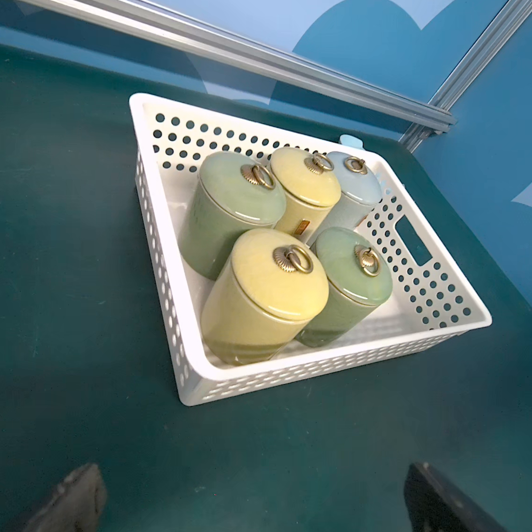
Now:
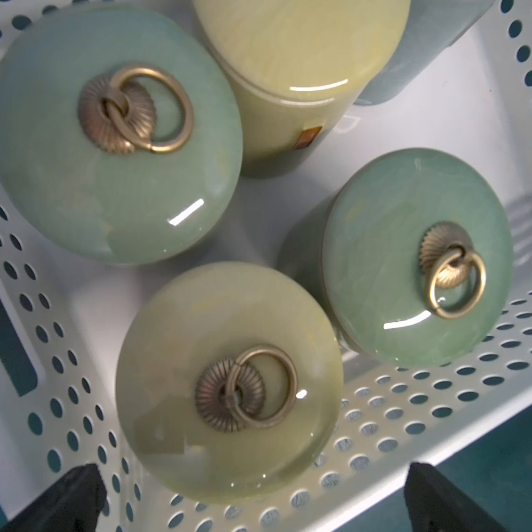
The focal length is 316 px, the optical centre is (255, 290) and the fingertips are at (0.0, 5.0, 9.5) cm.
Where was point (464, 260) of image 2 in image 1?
[370, 255]
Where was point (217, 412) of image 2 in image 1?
[283, 262]
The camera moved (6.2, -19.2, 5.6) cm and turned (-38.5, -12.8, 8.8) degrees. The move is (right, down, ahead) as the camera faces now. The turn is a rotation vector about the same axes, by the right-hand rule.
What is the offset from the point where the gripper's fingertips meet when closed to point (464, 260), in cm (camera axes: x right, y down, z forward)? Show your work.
Same point in image 1: (370, 255)
Lens distortion: small
Corrected for the turn = (370, 255) rotated by (38.5, 12.8, -8.8) degrees = (509, -100)
Disparity in y = -100 - 260 = -360 px
Pixels from centre = -100 - 290 = -390 px
Depth = (focal length * move down - pixels from centre * move ahead) / disparity = (316 * (-19.2) - (-390) * 5.6) / (-360) = (-6067.2 - (-2184)) / (-360) = -3883.2 / (-360) = 10.8 cm
Right of the camera = (x - centre x) * depth / focal length = (464 - 255) * 10.8 / 316 = 7.1 cm
Down from the camera = (y - centre y) * depth / focal length = (260 - 290) * 10.8 / 316 = -1.0 cm
From the fingertips = (right, down, depth) - fingertips = (7.1, -1.0, 10.8) - (0.0, 5.0, 9.5) = (7.1, -6.0, 1.3) cm
Would closing now pinch that exact spot? no
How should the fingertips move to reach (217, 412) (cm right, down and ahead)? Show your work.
Same point in image 1: (283, 262)
Lens distortion: small
Corrected for the turn = (283, 262) rotated by (38.5, 12.8, -8.8) degrees = (357, -36)
Disparity in y = -36 - 412 = -448 px
Pixels from centre = -36 - 290 = -326 px
Depth = (focal length * move down - pixels from centre * move ahead) / disparity = (316 * (-19.2) - (-326) * 5.6) / (-448) = (-6067.2 - (-1825.6)) / (-448) = -4241.6 / (-448) = 9.5 cm
Right of the camera ~ -1.1 cm
Down from the camera ~ 3.4 cm
From the fingertips = (right, down, depth) - fingertips = (-1.1, 3.4, 9.5) - (0.0, 5.0, 9.5) = (-1.1, -1.6, 0.0) cm
Would closing now pinch that exact spot? maybe
